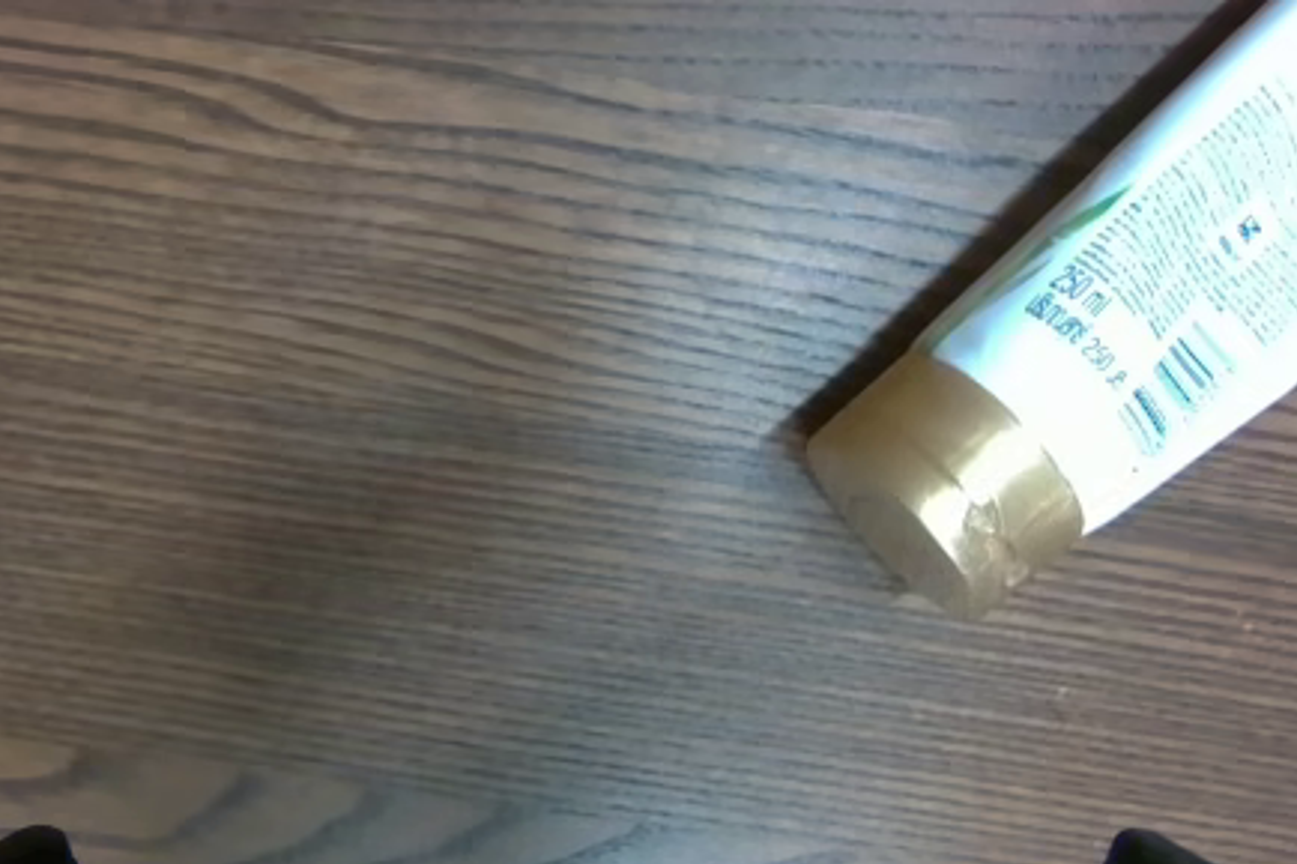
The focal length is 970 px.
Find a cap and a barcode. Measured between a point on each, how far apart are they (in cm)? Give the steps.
Cap: at (936, 473), depth ≈ 17.2 cm
Barcode: at (1187, 375), depth ≈ 17.1 cm
Difference across the image ≈ 4.8 cm
Depth difference = 17.2 - 17.1 = 0.1 cm
Total distance = √(difference across the image² + depth difference²) = √(4.8² + 0.1²) = 4.8 cm
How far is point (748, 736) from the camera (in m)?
0.23
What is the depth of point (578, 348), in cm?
21.4
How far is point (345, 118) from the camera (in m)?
0.21
